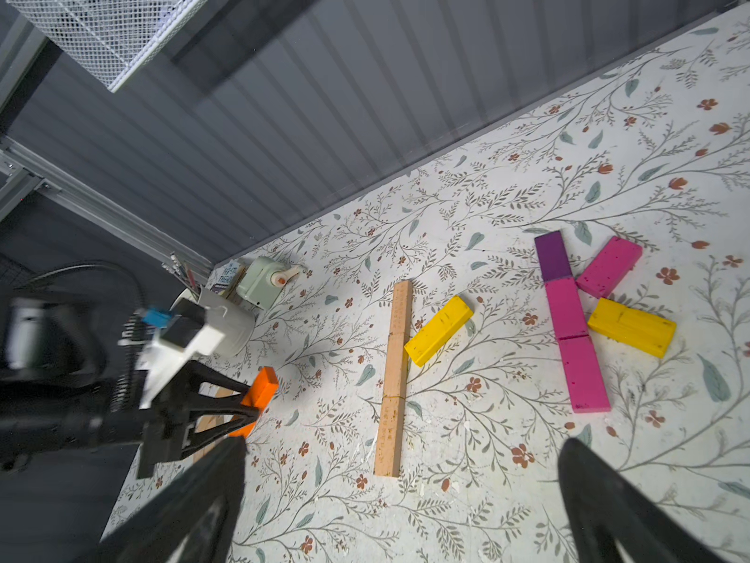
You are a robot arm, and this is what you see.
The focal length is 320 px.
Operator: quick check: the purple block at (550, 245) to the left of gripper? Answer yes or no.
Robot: No.
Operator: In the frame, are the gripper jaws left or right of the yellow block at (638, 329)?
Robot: Left.
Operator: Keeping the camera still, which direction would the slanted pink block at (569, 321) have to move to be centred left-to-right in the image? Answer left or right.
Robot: Left.
